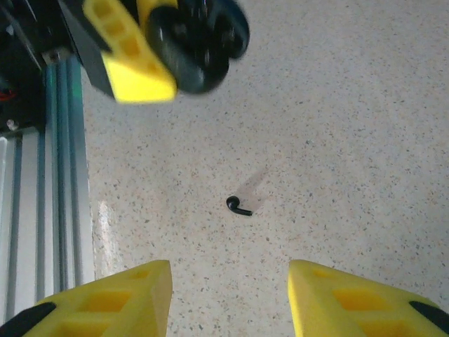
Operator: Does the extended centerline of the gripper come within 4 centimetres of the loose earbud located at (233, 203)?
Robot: No.
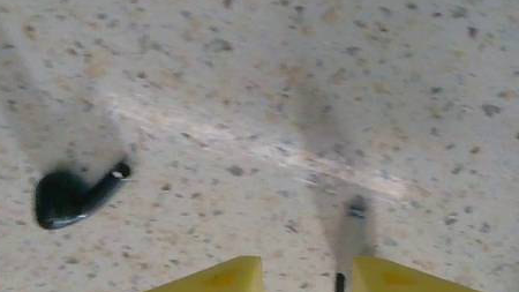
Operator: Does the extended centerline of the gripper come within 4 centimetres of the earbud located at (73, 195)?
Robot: No.
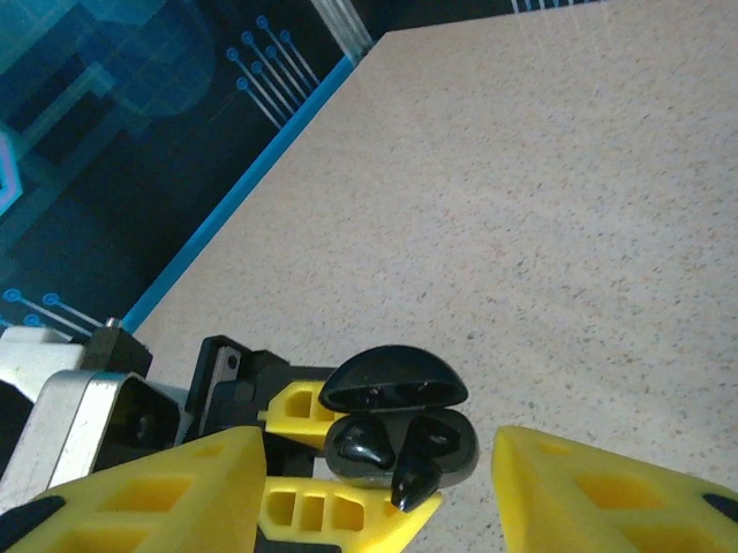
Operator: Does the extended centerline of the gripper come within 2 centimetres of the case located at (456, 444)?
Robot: No.
